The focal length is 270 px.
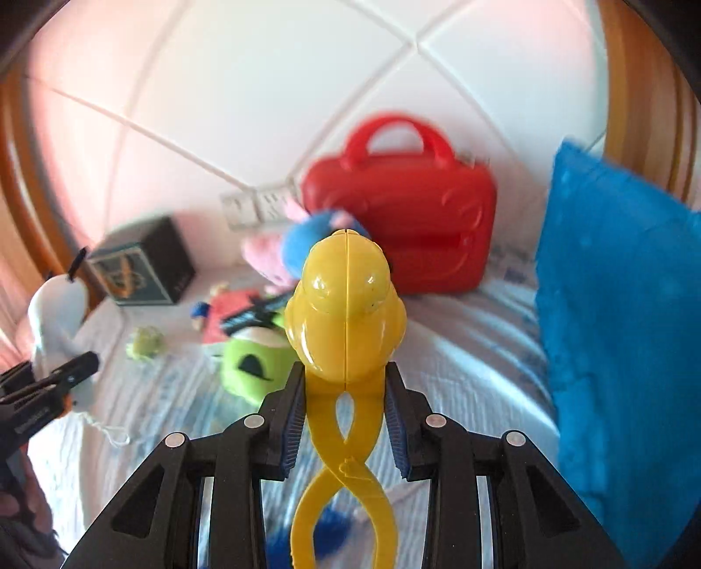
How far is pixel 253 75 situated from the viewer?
0.311m

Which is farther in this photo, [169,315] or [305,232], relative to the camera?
[169,315]

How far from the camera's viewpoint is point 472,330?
0.386m

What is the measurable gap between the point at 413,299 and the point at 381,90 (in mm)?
358

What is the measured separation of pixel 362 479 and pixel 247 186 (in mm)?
493

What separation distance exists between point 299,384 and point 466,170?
34.5 cm

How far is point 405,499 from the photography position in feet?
0.782

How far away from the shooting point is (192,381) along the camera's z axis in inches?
15.15

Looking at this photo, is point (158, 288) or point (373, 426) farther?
point (158, 288)

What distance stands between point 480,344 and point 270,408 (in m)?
0.364

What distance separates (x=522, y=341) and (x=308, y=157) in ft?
1.541

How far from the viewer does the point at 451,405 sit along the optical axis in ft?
1.033

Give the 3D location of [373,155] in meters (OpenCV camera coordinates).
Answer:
(0.042, -0.204, 0.347)

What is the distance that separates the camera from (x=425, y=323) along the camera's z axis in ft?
1.344

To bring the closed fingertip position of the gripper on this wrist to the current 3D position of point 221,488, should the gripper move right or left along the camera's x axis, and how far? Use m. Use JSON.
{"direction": "left", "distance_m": 0.029}

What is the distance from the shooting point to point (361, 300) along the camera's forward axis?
93mm

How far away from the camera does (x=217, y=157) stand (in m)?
0.407

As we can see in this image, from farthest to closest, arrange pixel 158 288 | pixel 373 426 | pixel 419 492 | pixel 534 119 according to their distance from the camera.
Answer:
pixel 158 288 > pixel 534 119 > pixel 419 492 > pixel 373 426

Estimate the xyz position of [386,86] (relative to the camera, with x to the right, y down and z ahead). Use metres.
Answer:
(0.069, -0.344, 0.336)

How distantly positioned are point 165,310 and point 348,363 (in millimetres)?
593

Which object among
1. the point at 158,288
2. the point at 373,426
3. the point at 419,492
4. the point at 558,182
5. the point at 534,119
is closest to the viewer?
the point at 373,426

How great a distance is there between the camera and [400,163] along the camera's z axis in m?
0.322

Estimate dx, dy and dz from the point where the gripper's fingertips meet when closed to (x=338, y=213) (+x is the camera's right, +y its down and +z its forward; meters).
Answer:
(-0.009, -0.137, 0.184)

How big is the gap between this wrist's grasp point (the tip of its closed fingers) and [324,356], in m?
0.035

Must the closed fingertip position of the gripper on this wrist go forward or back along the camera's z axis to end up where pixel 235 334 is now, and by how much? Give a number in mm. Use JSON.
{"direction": "forward", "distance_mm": 183}

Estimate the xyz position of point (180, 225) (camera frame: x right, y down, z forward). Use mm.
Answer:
(-355, -157, 493)

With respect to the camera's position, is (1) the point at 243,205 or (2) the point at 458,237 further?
(1) the point at 243,205
